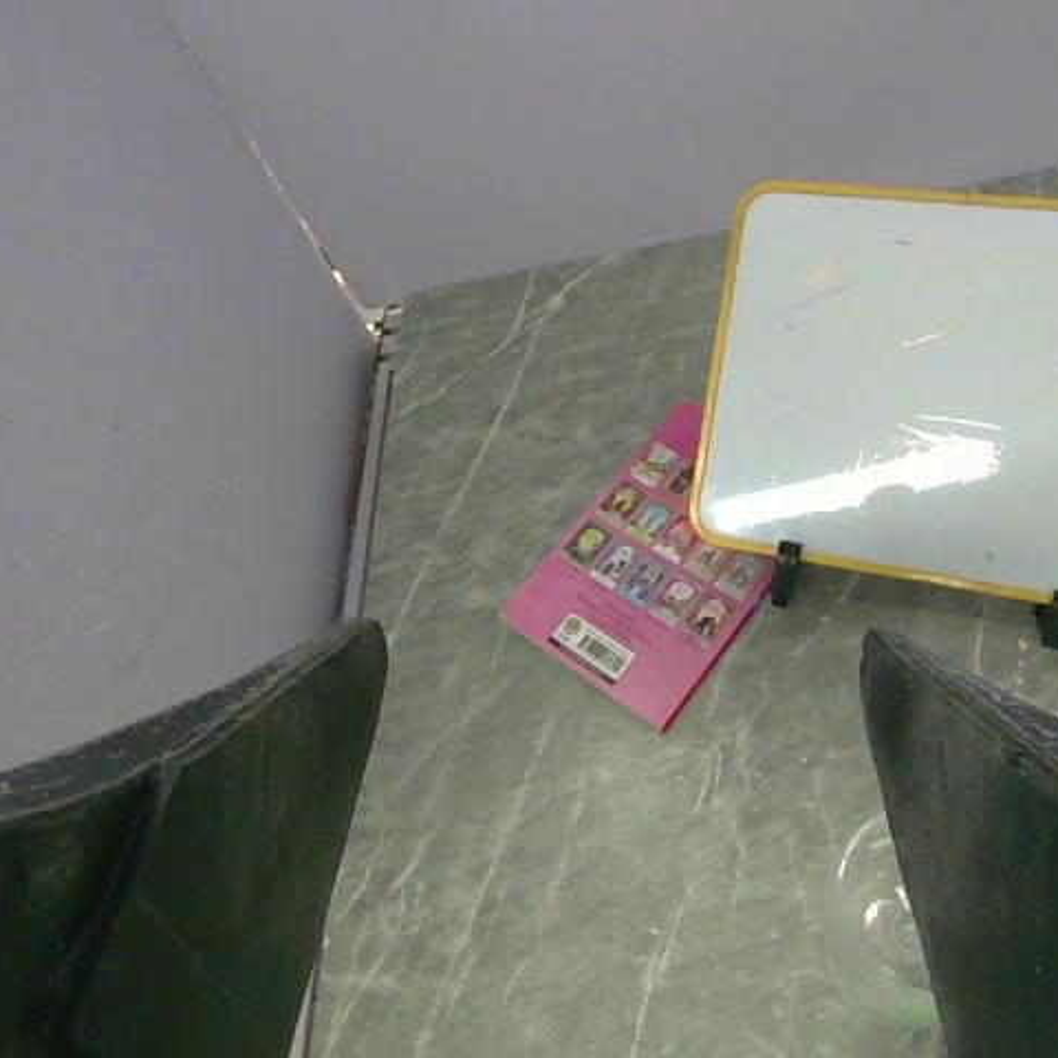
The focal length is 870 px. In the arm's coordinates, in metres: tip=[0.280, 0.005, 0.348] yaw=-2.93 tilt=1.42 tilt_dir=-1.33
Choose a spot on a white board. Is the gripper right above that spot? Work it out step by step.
White board: pixel (1019, 397)
Going straight down, the gripper lands at: (765, 916)
Error right in the picture ≈ 0.158 m
Error up in the picture ≈ 0.242 m
Picture right, in the arm's axes = (cos(yaw), sin(yaw)) = (cos(-2.93), sin(-2.93)) = (-0.978, -0.210)
Picture up, in the arm's axes = (-sin(yaw), cos(yaw)) = (0.210, -0.978)
Move = error right · picture right + error up · picture up = 0.158 · (-0.978, -0.210) + 0.242 · (0.210, -0.978) = (-0.104, -0.270) m
Target = tip + move = (0.280, 0.005) + (-0.104, -0.270) = (0.176, -0.265) m
Distance to move = √((-0.104)² + (-0.270)²) = 0.289 m
Lined up (within 0.02 m)? 0.289 ≥ 0.02, so no
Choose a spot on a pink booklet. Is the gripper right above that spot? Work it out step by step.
Pink booklet: pixel (638, 605)
Going straight down, the gripper lands at: (765, 916)
Error right in the picture ≈ -0.064 m
Error up in the picture ≈ 0.177 m
Picture right, in the arm's axes = (cos(yaw), sin(yaw)) = (cos(-2.93), sin(-2.93)) = (-0.978, -0.210)
Picture up, in the arm's axes = (-sin(yaw), cos(yaw)) = (0.210, -0.978)
Move = error right · picture right + error up · picture up = -0.064 · (-0.978, -0.210) + 0.177 · (0.210, -0.978) = (0.100, -0.160) m
Target = tip + move = (0.280, 0.005) + (0.100, -0.160) = (0.380, -0.155) m
Distance to move = √(0.100² + (-0.160)²) = 0.189 m
Lined up (within 0.02 m)? 0.189 ≥ 0.02, so no
